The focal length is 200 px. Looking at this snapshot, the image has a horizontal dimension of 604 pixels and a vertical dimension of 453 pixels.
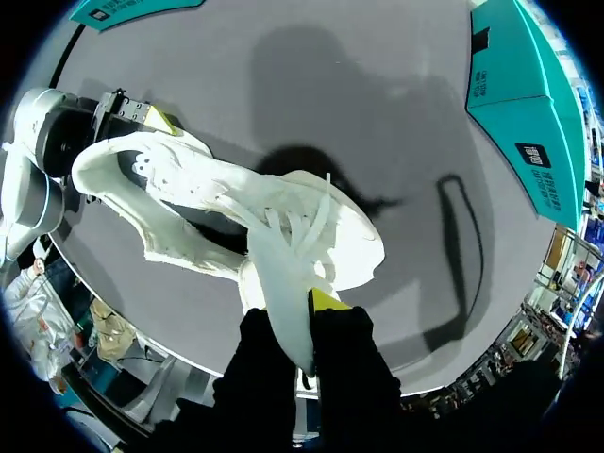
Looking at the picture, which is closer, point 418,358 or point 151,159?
point 151,159

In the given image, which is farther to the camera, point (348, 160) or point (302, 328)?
point (348, 160)

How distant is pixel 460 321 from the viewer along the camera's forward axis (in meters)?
0.271

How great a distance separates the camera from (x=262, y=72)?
6.58 inches

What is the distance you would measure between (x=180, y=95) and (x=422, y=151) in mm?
288

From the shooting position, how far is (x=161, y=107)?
6.67 inches

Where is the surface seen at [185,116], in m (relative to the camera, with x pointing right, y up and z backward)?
(-0.137, 0.114, -0.176)

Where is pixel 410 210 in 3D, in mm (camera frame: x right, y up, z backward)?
(120, 7, -210)

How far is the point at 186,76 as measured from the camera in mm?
161

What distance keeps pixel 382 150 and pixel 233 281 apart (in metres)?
0.232

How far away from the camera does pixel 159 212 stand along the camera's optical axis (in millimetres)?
170

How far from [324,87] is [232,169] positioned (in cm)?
12.4

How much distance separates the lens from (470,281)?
244mm

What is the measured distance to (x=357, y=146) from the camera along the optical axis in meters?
0.191

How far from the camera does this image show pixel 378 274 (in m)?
0.230

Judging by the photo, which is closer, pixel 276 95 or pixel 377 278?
pixel 276 95

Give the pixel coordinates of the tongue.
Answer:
(281, 276)

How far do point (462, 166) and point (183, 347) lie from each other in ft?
1.843
